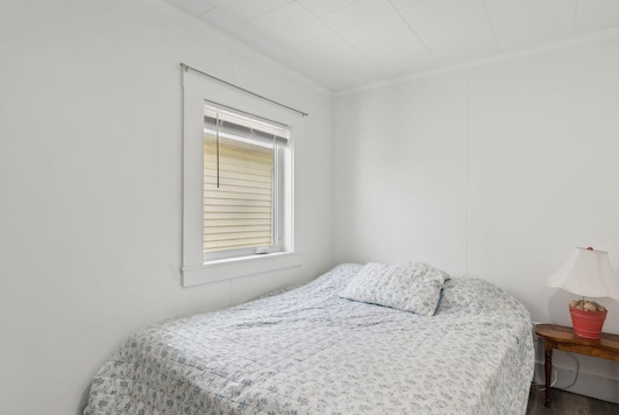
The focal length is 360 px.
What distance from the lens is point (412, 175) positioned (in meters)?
3.07

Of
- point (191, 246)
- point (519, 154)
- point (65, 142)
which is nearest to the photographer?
point (65, 142)

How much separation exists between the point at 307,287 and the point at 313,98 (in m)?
1.69

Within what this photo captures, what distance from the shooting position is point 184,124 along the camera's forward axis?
2140mm

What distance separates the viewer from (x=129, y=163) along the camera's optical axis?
1.89 m

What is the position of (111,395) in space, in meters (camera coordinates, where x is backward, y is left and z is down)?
(-1.65, 0.96, 0.90)

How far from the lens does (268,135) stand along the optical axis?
283cm

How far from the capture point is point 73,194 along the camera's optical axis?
166cm

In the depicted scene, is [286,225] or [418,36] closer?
[418,36]

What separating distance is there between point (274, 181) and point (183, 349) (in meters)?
1.68

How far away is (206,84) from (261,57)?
0.60 meters

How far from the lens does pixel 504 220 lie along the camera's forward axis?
2.66 m

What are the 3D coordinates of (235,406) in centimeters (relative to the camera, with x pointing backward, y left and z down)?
(-125, 27, 71)

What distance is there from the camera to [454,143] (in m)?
2.88

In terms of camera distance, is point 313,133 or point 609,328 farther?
point 313,133

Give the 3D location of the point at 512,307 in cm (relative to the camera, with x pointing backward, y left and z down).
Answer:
(-234, -132, 65)

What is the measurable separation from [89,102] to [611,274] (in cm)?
301

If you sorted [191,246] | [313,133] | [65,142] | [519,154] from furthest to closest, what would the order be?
1. [313,133]
2. [519,154]
3. [191,246]
4. [65,142]

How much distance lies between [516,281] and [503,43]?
1.67 m

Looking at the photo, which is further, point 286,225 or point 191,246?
point 286,225

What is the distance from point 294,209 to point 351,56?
1.27 metres

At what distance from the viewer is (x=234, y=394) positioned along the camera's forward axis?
128 centimetres

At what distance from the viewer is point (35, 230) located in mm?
1530
